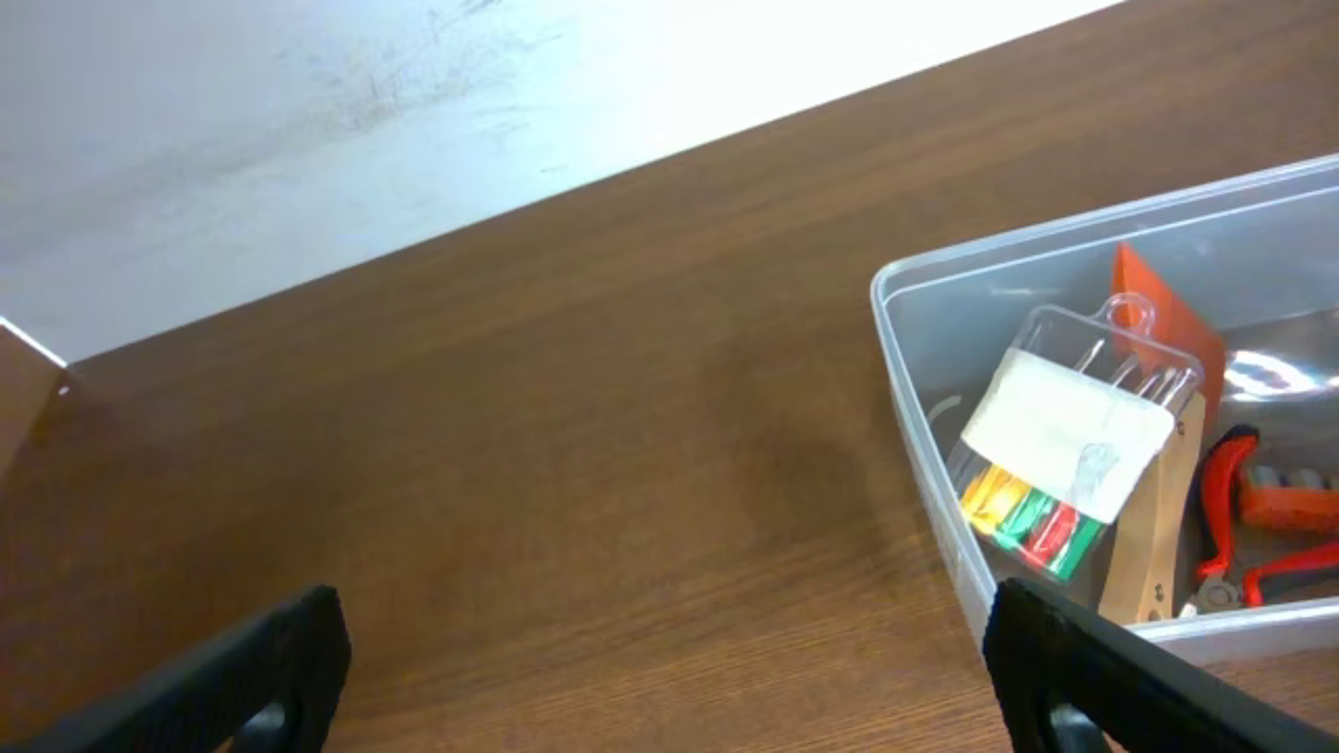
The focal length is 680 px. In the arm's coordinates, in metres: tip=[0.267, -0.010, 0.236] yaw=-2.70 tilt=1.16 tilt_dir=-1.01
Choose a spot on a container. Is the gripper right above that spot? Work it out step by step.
Container: at (1235, 237)
Where the gripper would land: below the image
Gap right in the image ≈ 0.233 m
Gap up in the image ≈ 0.225 m
Image right, in the arm's axes = (cos(yaw), sin(yaw)) = (cos(-2.70), sin(-2.70)) = (-0.904, -0.427)
Image up, in the arm's axes = (-sin(yaw), cos(yaw)) = (0.427, -0.904)
Move = gap right × image right + gap up × image up = 0.233 × (-0.904, -0.427) + 0.225 × (0.427, -0.904) = (-0.115, -0.303) m
Target = tip + move = (0.267, -0.010) + (-0.115, -0.303) = (0.152, -0.313) m
Length of the move = √((-0.115)² + (-0.303)²) = 0.324 m
Lined up (within 0.02 m)? 0.324 ≥ 0.02, so no
